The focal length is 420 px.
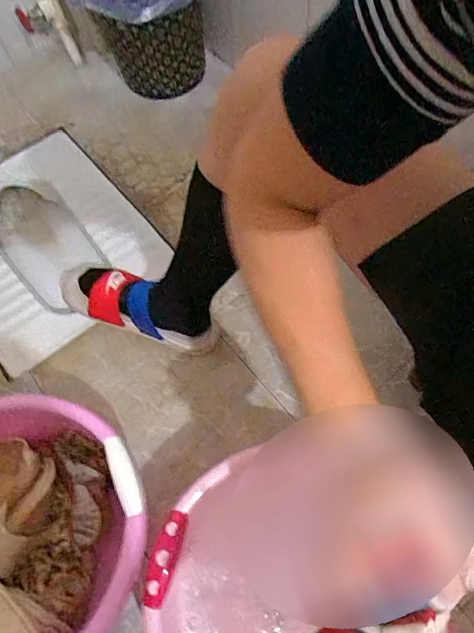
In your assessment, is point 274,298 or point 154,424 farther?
point 154,424

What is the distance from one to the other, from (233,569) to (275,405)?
251 mm

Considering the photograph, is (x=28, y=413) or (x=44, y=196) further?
(x=44, y=196)

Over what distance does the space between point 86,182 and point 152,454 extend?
2.044 feet

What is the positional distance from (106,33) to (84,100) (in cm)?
18.4

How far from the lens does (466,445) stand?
440mm

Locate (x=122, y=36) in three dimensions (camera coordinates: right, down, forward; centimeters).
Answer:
(-21.4, -52.6, 85.1)

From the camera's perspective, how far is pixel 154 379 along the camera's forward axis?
2.394 feet

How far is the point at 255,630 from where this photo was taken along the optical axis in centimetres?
49.4

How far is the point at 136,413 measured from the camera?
28.07 inches

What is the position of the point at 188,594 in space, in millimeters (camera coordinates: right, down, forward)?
(-59, 344, 506)

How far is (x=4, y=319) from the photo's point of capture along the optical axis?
2.666 ft

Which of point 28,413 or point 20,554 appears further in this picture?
point 28,413

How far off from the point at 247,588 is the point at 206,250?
1.508 feet

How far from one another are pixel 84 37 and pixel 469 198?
994 mm

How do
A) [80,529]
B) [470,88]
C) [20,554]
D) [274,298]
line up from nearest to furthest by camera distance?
[470,88] → [274,298] → [20,554] → [80,529]

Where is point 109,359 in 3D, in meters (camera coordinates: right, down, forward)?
(-0.221, 0.079, 0.754)

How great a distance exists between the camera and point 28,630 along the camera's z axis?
0.513m

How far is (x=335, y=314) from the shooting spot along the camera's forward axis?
0.316 m

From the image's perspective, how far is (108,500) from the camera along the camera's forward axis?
613 millimetres

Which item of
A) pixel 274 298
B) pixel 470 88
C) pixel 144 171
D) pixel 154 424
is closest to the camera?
pixel 470 88

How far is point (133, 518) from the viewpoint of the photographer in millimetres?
498
